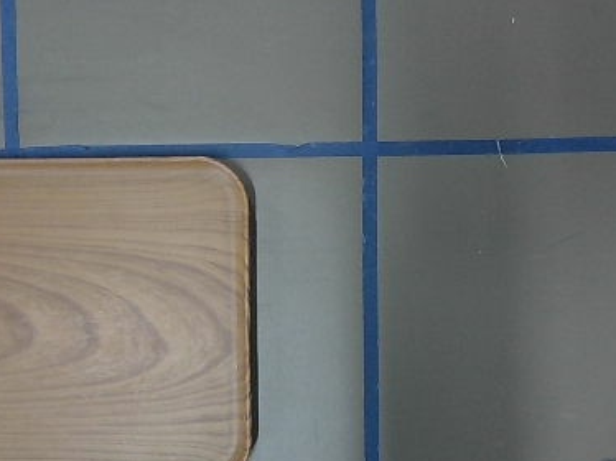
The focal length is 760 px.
Operator: From the viewpoint of this shot, is the point at 106,404 under 20 cm away? Write 1 for yes and 0 for no.
Robot: 0
Operator: Depth reading at the point at 320,102?
Robot: about 51.2 cm
Operator: Give me the range from the camera to the point at 66,395.
Robot: about 52.5 cm
Operator: Find the distance between the point at 157,30 and the camera.
Robot: about 51.2 cm
Operator: the camera and the point at 368,381 less than 40 cm apart? Write 1 for yes and 0 for no.
Robot: 0
